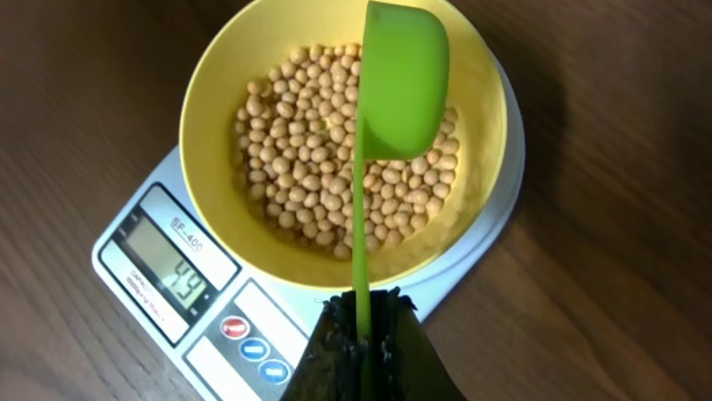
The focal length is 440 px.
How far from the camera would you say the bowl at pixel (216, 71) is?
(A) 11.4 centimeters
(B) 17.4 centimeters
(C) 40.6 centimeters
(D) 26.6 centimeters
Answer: (B)
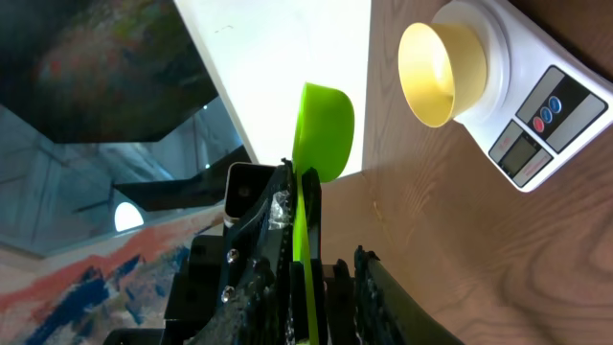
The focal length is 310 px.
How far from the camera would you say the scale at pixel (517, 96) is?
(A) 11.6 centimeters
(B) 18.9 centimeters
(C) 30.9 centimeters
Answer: (C)
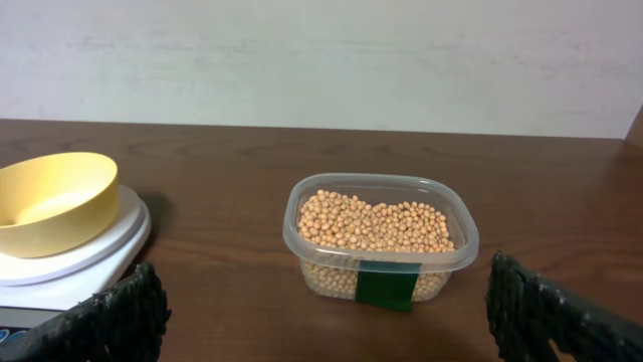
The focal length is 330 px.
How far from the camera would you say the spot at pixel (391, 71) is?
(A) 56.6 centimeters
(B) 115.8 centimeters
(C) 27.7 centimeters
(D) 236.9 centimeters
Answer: (A)
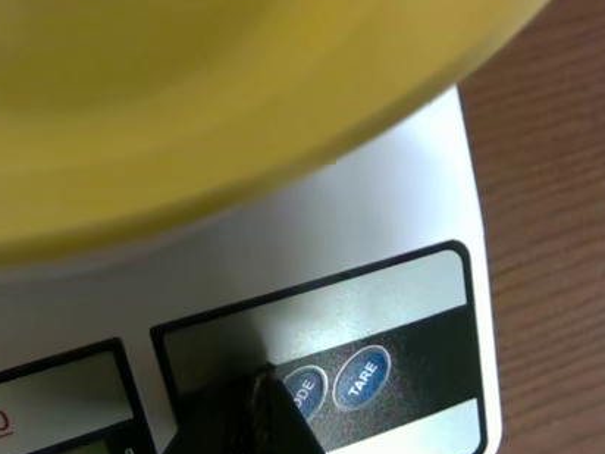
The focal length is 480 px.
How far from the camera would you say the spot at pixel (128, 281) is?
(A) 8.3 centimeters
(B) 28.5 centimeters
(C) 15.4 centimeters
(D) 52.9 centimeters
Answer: (A)
